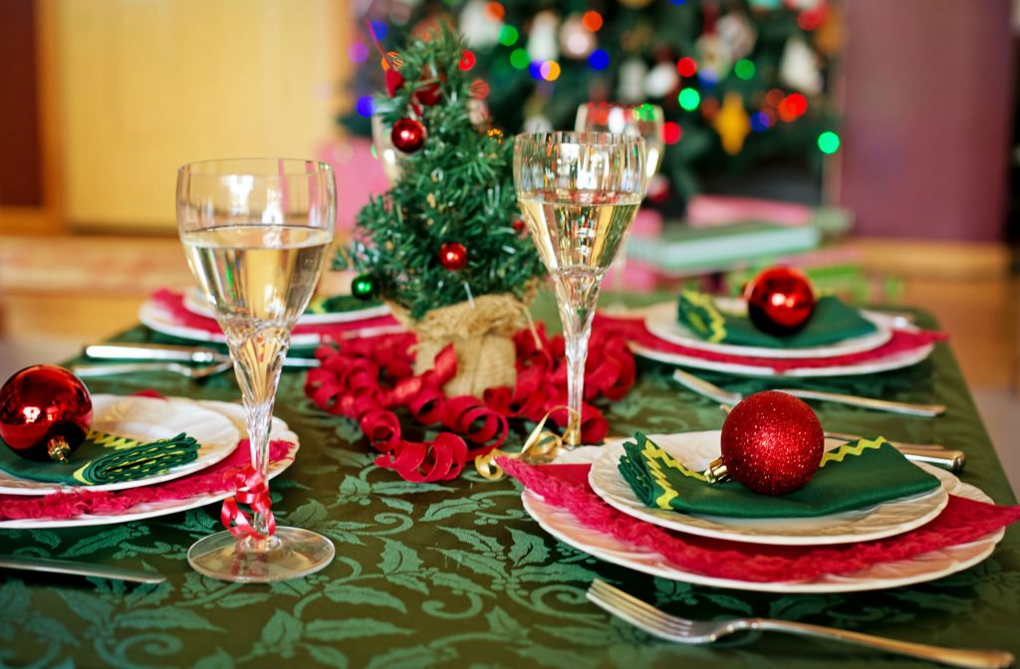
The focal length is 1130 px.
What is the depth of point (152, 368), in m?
1.226
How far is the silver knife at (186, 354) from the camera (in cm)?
127.1
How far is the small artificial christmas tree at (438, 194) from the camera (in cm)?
108.4
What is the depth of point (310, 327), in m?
1.420
